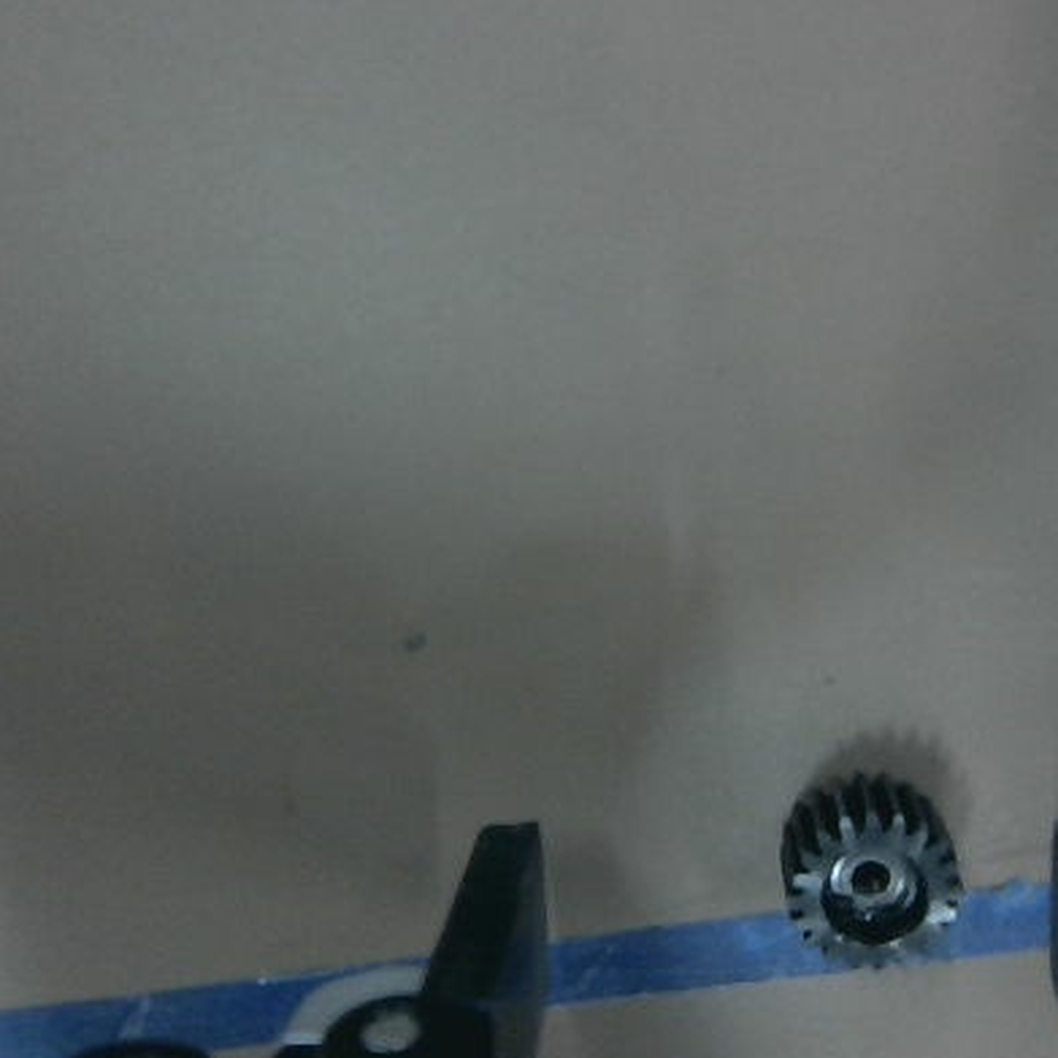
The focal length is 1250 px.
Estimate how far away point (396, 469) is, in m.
0.150
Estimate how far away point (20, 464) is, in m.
0.149
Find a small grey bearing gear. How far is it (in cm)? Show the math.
Position in the image: (867, 853)
Edge pixels: (844, 782), (892, 959)
Apparent size = √((892 - 844)² + (959 - 782)²) = 183 px
Real size ≈ 2.3 cm
Distance = focal length × real size / apparent size = 1250 × 2.3 / 183 = 15.7 cm
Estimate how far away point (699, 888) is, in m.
0.165
